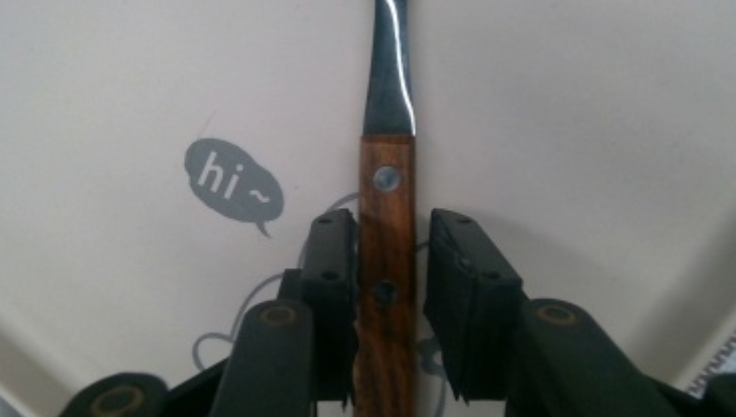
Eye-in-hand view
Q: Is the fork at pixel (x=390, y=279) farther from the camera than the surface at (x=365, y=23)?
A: No
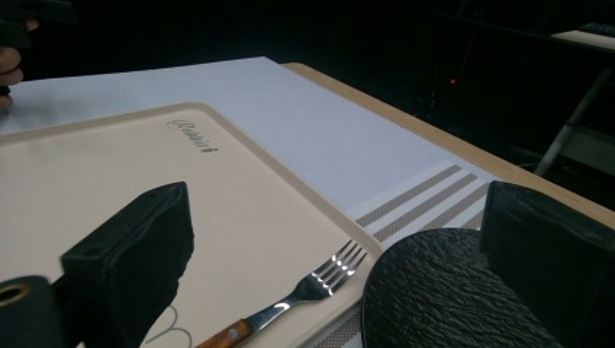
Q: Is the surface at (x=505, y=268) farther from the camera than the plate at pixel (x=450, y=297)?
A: No
